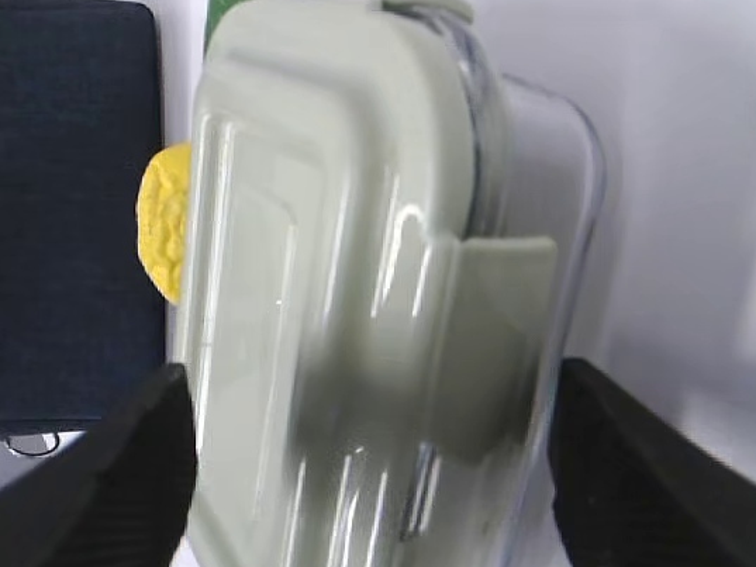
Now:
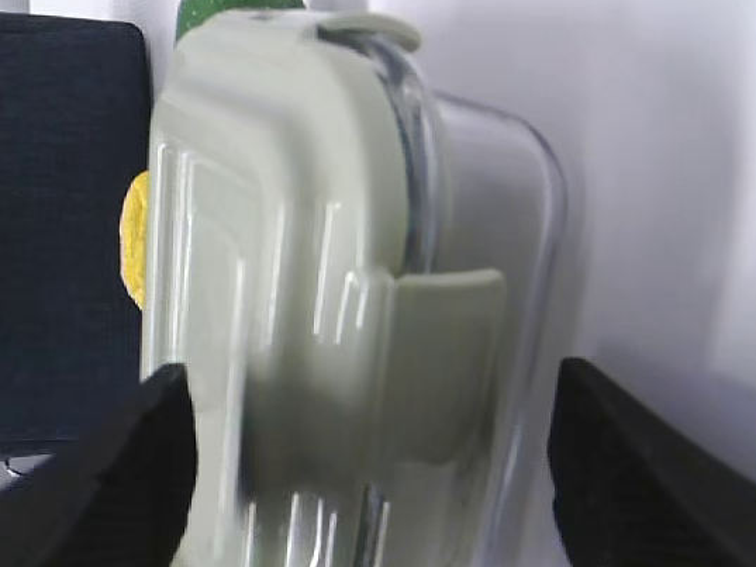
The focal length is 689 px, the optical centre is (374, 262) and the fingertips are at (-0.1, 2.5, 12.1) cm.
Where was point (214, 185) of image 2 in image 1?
[266, 155]
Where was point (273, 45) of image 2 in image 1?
[338, 16]
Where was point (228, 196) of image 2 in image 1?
[281, 166]
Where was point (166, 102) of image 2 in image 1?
[212, 73]
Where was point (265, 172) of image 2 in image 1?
[326, 140]
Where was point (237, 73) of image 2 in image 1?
[293, 46]
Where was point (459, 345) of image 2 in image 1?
[514, 309]
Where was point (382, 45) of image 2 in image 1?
[447, 18]
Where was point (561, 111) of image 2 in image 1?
[602, 92]
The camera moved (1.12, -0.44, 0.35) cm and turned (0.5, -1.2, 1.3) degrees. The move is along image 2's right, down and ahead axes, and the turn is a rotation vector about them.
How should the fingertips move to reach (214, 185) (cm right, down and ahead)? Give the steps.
In image 1: (266, 155)
Lens distortion: small
With the camera's turn undone = (266, 155) rotated by (-0.5, 1.2, -1.3) degrees = (279, 164)
Parallax in x = 279 - 214 = 65 px
Pixels from centre = 279 - 374 = -95 px
Depth = (focal length * move right - pixels from centre * move ahead) / parallax = (689 * 1.12 - (-95) * 0.35) / 65 = (771.68 - (-33.25)) / 65 = 804.93 / 65 = 12.4 cm
Right of the camera = (x - centre x) * depth / focal length = (214 - 374) * 12.4 / 689 = -2.9 cm
Down from the camera = (y - centre y) * depth / focal length = (185 - 262) * 12.4 / 689 = -1.4 cm
Offset = (right, down, depth) - fingertips = (-2.9, -1.4, 12.4) - (-0.1, 2.5, 12.1) = (-2.8, -3.9, 0.3) cm
Between the fingers? no
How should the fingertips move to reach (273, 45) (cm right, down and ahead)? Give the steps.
In image 1: (338, 16)
Lens distortion: small
With the camera's turn undone = (338, 16) rotated by (-0.5, 1.2, -1.3) degrees = (347, 24)
Parallax in x = 347 - 273 = 74 px
Pixels from centre = 347 - 374 = -27 px
Depth = (focal length * move right - pixels from centre * move ahead) / parallax = (689 * 1.12 - (-27) * 0.35) / 74 = (771.68 - (-9.45)) / 74 = 781.13 / 74 = 10.6 cm
Right of the camera = (x - centre x) * depth / focal length = (273 - 374) * 10.6 / 689 = -1.6 cm
Down from the camera = (y - centre y) * depth / focal length = (45 - 262) * 10.6 / 689 = -3.3 cm
Offset = (right, down, depth) - fingertips = (-1.6, -3.3, 10.6) - (-0.1, 2.5, 12.1) = (-1.5, -5.8, -1.5) cm
Between the fingers? no
